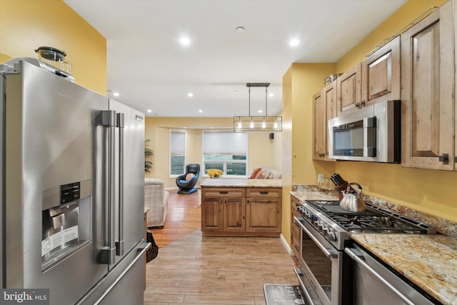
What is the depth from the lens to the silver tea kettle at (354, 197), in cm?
194.7
